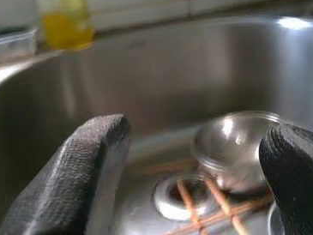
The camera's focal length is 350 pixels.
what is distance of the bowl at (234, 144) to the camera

54 centimetres.

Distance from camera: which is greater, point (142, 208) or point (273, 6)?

Point (273, 6).

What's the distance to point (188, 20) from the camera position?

60 centimetres.

